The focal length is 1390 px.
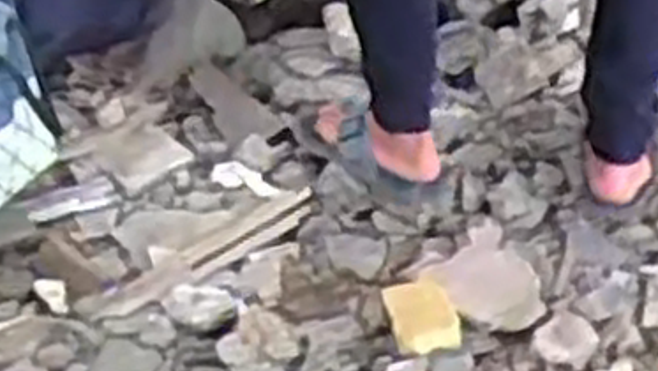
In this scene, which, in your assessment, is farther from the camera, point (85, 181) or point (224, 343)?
point (85, 181)

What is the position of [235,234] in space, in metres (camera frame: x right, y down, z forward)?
(-0.116, 0.060, 1.728)

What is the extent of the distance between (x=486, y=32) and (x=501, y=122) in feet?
0.782

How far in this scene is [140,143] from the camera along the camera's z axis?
1856mm

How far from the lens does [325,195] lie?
1.768 m

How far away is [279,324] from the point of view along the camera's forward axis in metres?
1.560

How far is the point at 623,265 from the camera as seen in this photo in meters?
1.688

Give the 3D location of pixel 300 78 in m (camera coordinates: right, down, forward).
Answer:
(-0.040, -0.151, 1.976)

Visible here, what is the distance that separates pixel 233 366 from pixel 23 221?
33.9 centimetres

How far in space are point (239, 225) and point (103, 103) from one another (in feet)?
0.985

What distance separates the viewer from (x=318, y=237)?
1716mm

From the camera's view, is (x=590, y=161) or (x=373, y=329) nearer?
(x=373, y=329)

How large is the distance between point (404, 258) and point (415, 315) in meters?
0.133

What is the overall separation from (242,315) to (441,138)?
1.518 ft

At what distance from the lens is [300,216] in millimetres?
1747

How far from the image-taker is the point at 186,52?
198.0cm

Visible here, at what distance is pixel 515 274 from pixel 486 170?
9.29 inches

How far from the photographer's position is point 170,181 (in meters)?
1.806

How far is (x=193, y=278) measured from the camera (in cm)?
165.6

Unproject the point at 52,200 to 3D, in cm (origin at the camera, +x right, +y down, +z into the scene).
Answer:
(-34.4, 1.9, 173.7)
